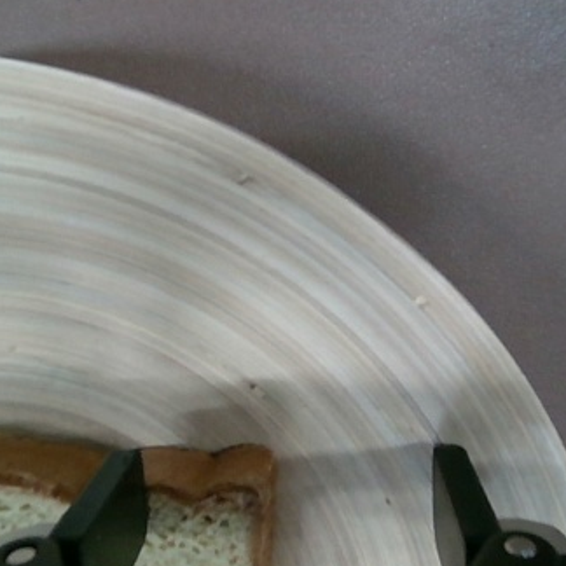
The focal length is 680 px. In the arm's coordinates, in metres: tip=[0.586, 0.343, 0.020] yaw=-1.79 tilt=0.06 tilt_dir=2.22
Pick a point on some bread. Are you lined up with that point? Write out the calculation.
Bread: pixel (203, 551)
Going straight down, the gripper lands at: (286, 475)
Gap right in the picture ≈ -0.020 m
Gap up in the picture ≈ -0.016 m
Picture right, in the arm's axes = (cos(yaw), sin(yaw)) = (cos(-1.79), sin(-1.79)) = (-0.217, -0.976)
Picture up, in the arm's axes = (-sin(yaw), cos(yaw)) = (0.976, -0.217)
Move = gap right × picture right + gap up × picture up = -0.020 × (-0.217, -0.976) + (-0.016) × (0.976, -0.217) = (-0.011, 0.023) m
Goal = tip + move = (0.586, 0.343) + (-0.011, 0.023) = (0.575, 0.366) m
Distance to move = √((-0.011)² + 0.023²) = 0.025 m
Lined up (within 0.02 m)? 0.025 ≥ 0.02, so no
